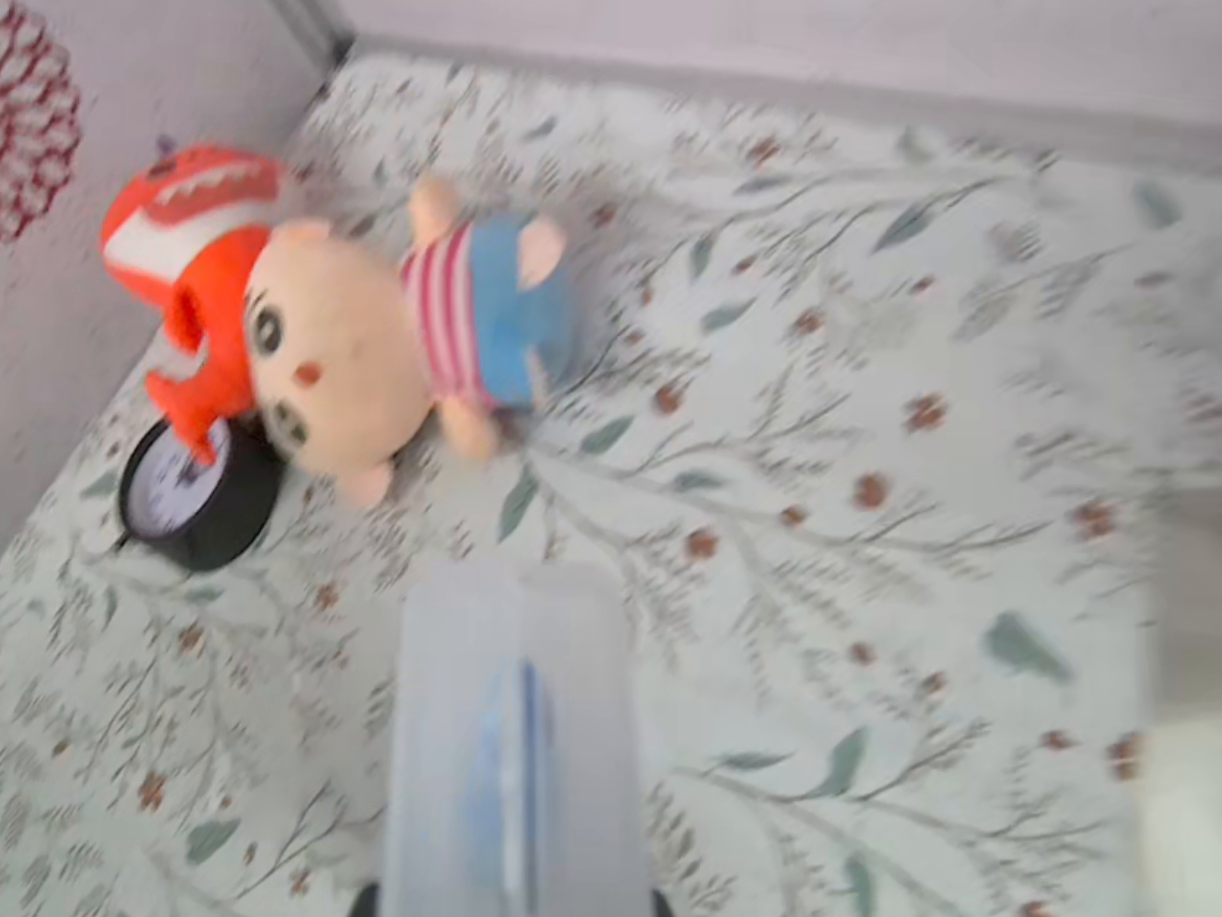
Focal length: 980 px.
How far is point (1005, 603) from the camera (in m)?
0.374
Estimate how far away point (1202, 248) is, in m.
0.409
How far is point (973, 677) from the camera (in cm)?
36.7
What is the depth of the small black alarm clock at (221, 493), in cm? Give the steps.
Actual span ≈ 9.5 cm
Endpoints: (118, 501), (279, 490)
Apparent span = √((279 - 118)² + (501 - 490)²) = 161 px
Depth = focal length × actual span / apparent span = 980 × 9.5 / 161 = 57.8 cm
